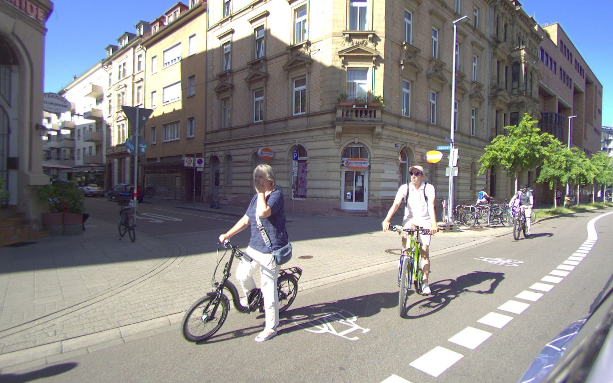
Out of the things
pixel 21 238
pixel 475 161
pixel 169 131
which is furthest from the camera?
pixel 169 131

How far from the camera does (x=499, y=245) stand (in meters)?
9.06

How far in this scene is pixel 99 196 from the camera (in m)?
31.4

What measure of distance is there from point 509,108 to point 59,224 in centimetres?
3131

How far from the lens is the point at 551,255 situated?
7.59 metres

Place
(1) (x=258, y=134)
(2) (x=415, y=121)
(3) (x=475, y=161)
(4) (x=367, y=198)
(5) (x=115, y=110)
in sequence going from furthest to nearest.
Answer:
(5) (x=115, y=110) > (3) (x=475, y=161) > (1) (x=258, y=134) > (2) (x=415, y=121) > (4) (x=367, y=198)

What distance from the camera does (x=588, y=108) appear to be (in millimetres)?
54993

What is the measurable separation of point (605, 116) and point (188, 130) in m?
74.6

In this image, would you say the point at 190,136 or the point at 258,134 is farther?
the point at 190,136

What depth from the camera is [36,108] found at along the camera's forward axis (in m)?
8.82

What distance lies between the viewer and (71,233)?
9063mm

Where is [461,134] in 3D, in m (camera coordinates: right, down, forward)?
(10.84, -3.48, 21.63)

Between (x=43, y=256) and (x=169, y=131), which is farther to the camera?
(x=169, y=131)

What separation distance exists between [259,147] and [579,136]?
5496 centimetres

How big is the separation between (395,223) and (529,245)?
24.0ft

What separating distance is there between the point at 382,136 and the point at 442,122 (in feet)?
20.5

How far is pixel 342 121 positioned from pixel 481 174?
14.5 m

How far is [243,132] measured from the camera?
21.0 meters

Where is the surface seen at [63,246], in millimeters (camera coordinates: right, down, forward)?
(-5562, 1314, 7384)

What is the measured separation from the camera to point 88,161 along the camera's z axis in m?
38.6

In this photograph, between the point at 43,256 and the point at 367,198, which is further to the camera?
the point at 367,198

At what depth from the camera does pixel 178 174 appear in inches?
1046

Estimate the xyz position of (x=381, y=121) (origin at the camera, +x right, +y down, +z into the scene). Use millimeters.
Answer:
(3761, -3070, 15168)
